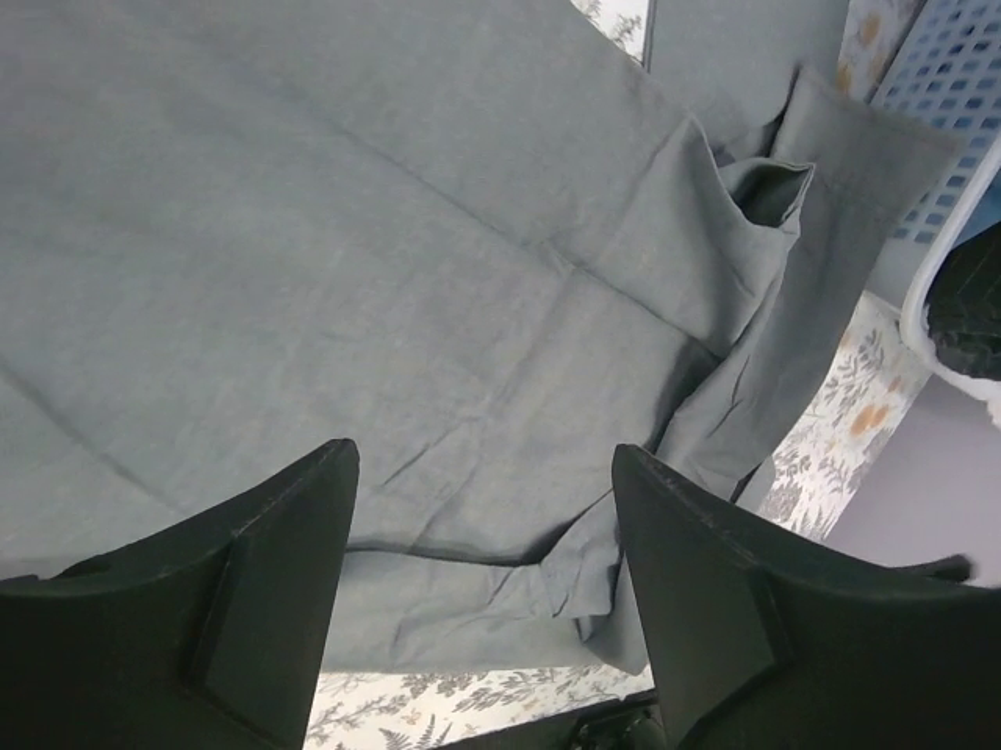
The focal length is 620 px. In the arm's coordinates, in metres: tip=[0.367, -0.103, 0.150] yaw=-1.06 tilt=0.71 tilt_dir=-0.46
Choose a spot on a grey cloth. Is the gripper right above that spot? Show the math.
Grey cloth: at (429, 233)
Spot straight below the gripper: (298, 298)
Offset right in the image: about 0.059 m
Offset up in the image: about 0.017 m
Image right, in the arm's axes = (cos(yaw), sin(yaw)) = (cos(-1.06), sin(-1.06)) = (0.489, -0.872)
Image up, in the arm's axes = (-sin(yaw), cos(yaw)) = (0.872, 0.489)
Move = offset right * image right + offset up * image up = 0.059 * (0.489, -0.872) + 0.017 * (0.872, 0.489) = (0.044, -0.043) m
Target = tip + move = (0.367, -0.103) + (0.044, -0.043) = (0.411, -0.146) m
Length of the move = sqrt(0.044^2 + (-0.043)^2) = 0.062 m
Lined up (within 0.02 m)? 0.062 >= 0.02, so no
